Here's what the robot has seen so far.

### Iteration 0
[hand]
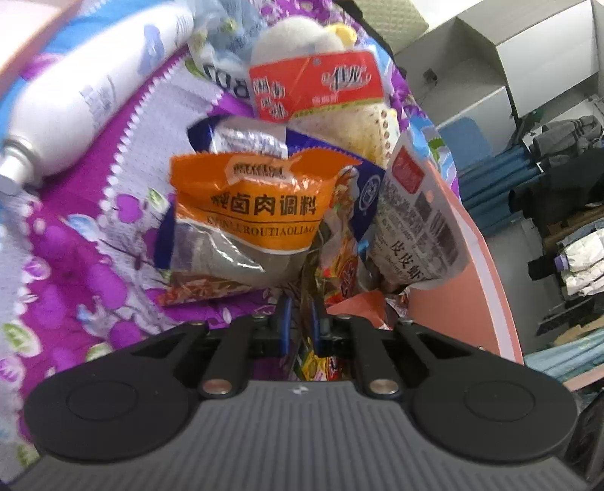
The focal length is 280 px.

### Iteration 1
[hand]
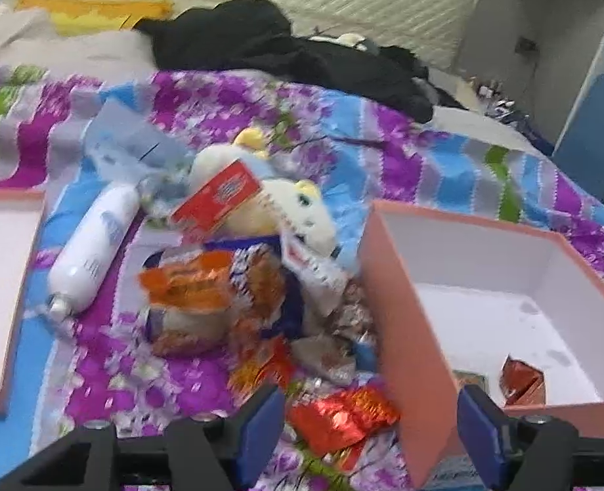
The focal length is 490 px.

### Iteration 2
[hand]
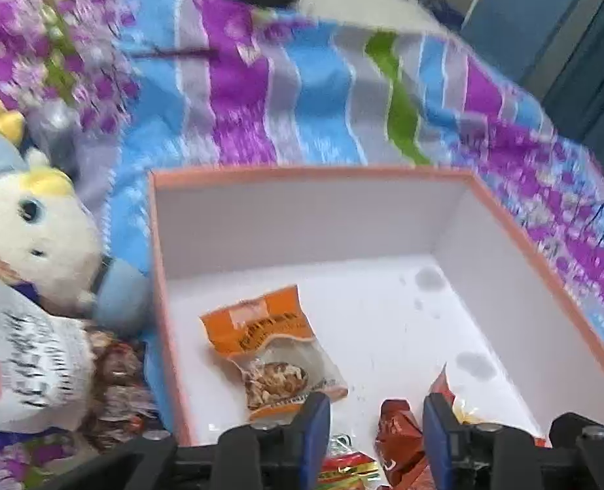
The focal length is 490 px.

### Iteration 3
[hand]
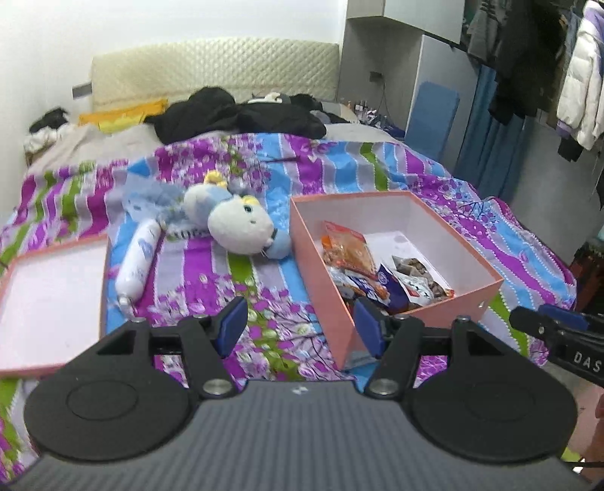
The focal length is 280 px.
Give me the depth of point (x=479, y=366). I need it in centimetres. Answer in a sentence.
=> The depth of point (x=479, y=366) is 6.0 cm.
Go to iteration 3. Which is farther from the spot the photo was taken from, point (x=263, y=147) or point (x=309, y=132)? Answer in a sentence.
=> From the camera's viewpoint, the farther of point (x=263, y=147) and point (x=309, y=132) is point (x=309, y=132).
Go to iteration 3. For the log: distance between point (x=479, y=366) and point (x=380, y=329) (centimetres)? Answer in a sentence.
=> A string stretched from point (x=479, y=366) to point (x=380, y=329) would measure 4.7 cm.
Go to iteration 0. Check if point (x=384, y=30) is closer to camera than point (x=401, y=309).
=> no
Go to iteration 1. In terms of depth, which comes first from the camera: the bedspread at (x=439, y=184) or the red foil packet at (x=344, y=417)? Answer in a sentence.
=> Weighing the bedspread at (x=439, y=184) against the red foil packet at (x=344, y=417) for camera distance, the nearer is the red foil packet.
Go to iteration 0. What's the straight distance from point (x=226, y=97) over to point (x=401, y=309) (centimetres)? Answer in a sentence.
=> Point (x=226, y=97) and point (x=401, y=309) sit about 28.4 cm from each other.
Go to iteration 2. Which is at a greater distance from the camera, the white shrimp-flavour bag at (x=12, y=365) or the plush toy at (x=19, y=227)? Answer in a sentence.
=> Measured from the camera, the farther of the white shrimp-flavour bag at (x=12, y=365) and the plush toy at (x=19, y=227) is the plush toy.
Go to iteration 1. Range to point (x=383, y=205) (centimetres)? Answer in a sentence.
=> The depth of point (x=383, y=205) is 62.1 cm.
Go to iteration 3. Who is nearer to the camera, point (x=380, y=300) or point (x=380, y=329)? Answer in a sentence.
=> Comparing how far point (x=380, y=300) and point (x=380, y=329) are from the camera, the nearer is point (x=380, y=329).
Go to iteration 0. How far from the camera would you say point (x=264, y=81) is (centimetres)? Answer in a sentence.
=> The distance from the camera to point (x=264, y=81) is 17.9 cm.
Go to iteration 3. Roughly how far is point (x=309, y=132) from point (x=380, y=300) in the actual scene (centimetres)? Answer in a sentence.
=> The distance of point (x=309, y=132) from point (x=380, y=300) is about 73.8 cm.
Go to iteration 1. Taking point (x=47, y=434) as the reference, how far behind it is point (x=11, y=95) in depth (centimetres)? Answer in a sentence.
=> How much farther point (x=11, y=95) is than point (x=47, y=434) from the camera: 39.1 cm.
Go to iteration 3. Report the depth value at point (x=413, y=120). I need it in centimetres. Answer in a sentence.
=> The range from the camera to point (x=413, y=120) is 185.1 cm.
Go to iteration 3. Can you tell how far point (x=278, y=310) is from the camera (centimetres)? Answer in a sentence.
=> Measured from the camera, point (x=278, y=310) is 49.1 cm away.
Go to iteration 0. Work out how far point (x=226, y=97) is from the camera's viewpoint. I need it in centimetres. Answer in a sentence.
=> The camera depth at point (x=226, y=97) is 26.2 cm.
